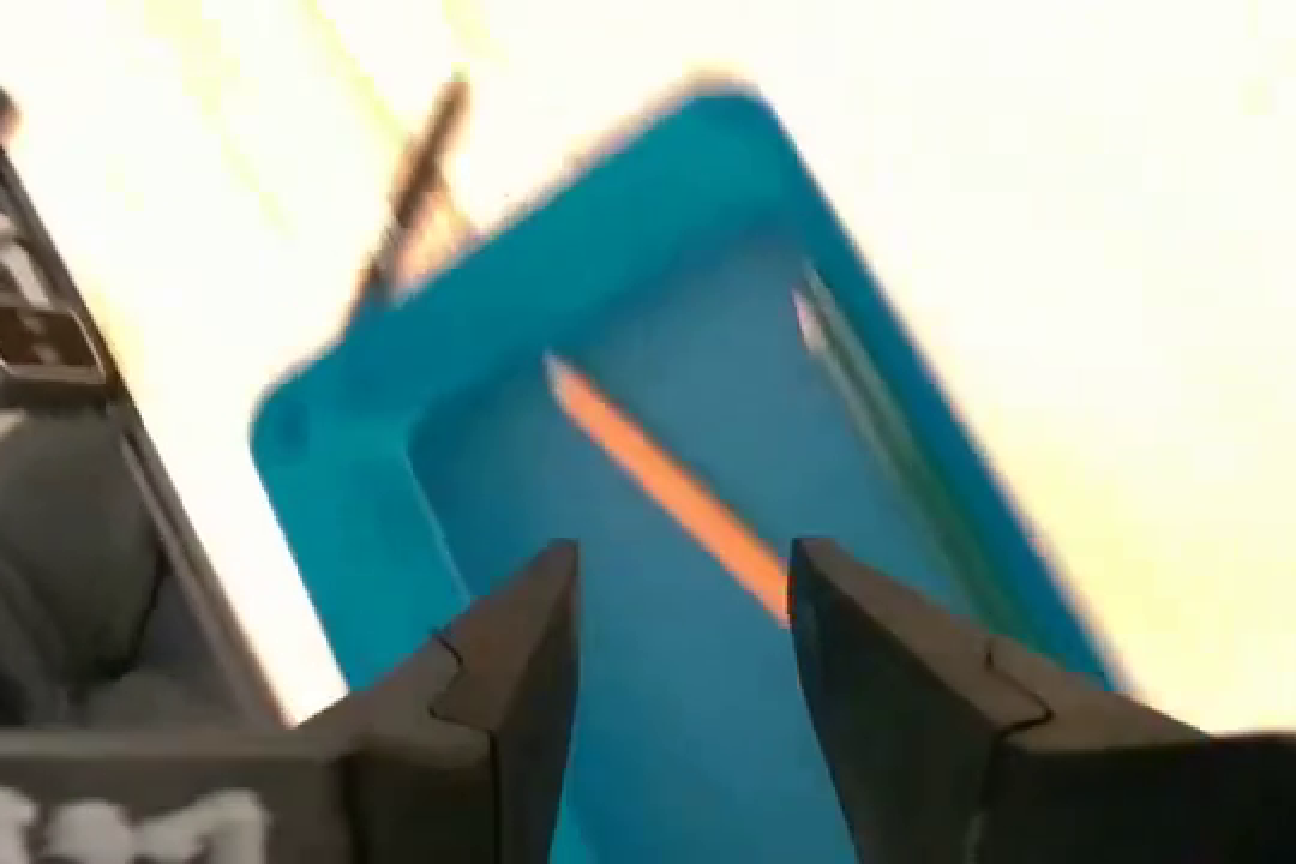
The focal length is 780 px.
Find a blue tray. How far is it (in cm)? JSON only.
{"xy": [430, 469], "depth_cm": 29.9}
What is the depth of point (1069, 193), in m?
0.226
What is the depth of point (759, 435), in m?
0.253
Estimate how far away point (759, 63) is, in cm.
26.5
